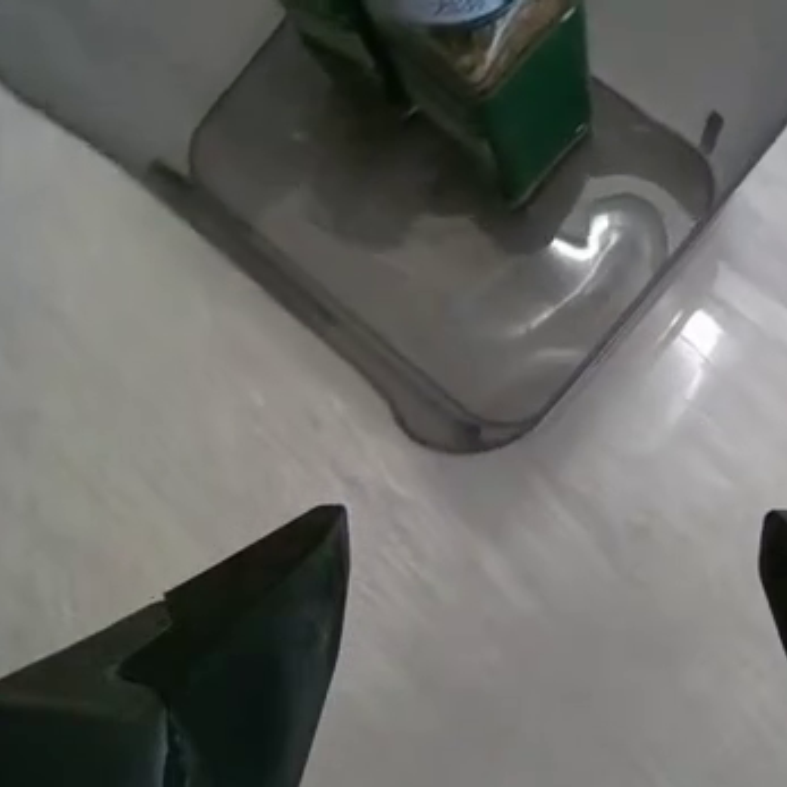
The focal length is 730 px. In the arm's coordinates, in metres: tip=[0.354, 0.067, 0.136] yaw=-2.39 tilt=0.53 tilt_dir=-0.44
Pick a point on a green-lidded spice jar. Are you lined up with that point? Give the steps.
Green-lidded spice jar: at (488, 55)
Going straight down, the gripper lands at: (605, 520)
Gap right in the picture ≈ -0.020 m
Gap up in the picture ≈ 0.112 m
Picture right, in the arm's axes = (cos(yaw), sin(yaw)) = (cos(-2.39), sin(-2.39)) = (-0.731, -0.683)
Picture up, in the arm's axes = (-sin(yaw), cos(yaw)) = (0.683, -0.731)
Move = gap right × picture right + gap up × picture up = -0.020 × (-0.731, -0.683) + 0.112 × (0.683, -0.731) = (0.091, -0.068) m
Target = tip + move = (0.354, 0.067) + (0.091, -0.068) = (0.445, -0.001) m
Distance to move = √(0.091² + (-0.068)²) = 0.114 m
Lined up (within 0.02 m)? 0.114 ≥ 0.02, so no
